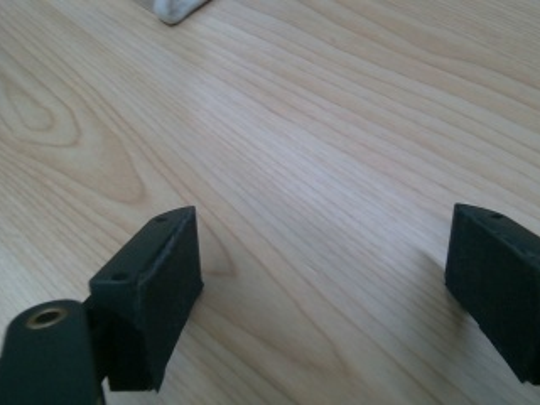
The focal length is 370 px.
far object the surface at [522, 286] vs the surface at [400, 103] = surface at [400, 103]
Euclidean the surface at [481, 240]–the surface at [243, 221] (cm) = 6.8
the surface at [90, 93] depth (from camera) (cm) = 14.9
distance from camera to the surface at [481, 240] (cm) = 7.6
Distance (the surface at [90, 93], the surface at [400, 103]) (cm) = 12.2
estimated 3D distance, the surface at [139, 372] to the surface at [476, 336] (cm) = 8.5
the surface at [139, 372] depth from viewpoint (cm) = 6.7
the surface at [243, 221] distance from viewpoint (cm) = 11.7
